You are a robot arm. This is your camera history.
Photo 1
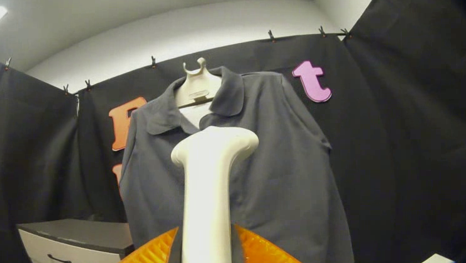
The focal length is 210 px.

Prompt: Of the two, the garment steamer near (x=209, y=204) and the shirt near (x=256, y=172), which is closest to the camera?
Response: the garment steamer

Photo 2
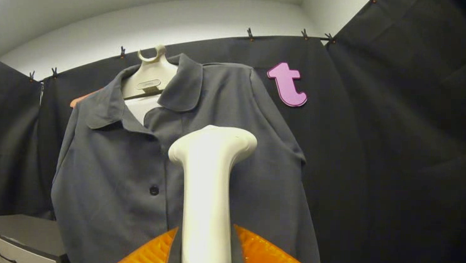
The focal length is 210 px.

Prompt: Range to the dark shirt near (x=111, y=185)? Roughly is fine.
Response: 28 centimeters

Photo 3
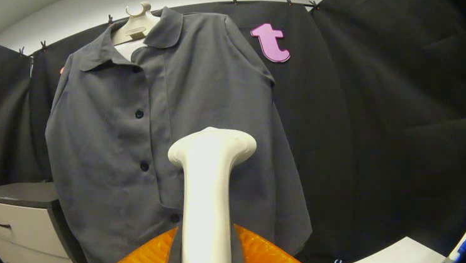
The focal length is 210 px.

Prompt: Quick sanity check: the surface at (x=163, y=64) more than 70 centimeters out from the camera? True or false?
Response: false

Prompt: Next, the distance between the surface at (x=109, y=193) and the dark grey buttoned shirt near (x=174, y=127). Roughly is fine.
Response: 17 centimeters

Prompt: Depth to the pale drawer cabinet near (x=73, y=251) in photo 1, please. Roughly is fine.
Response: 34 centimeters

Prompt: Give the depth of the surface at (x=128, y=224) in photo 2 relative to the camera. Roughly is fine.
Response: 26 centimeters

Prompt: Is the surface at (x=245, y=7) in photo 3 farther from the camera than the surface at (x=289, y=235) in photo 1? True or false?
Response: true

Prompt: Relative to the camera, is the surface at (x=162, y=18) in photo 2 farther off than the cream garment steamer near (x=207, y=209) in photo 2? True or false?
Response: true

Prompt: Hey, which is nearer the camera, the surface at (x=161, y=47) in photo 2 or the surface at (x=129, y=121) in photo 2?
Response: the surface at (x=129, y=121) in photo 2

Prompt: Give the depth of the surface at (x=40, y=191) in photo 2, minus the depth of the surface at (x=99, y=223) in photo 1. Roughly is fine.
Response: 20 centimeters

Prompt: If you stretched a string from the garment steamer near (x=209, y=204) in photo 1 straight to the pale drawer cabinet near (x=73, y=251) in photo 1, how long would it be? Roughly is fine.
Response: 57 centimeters

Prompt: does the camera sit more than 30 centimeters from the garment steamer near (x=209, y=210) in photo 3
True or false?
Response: false

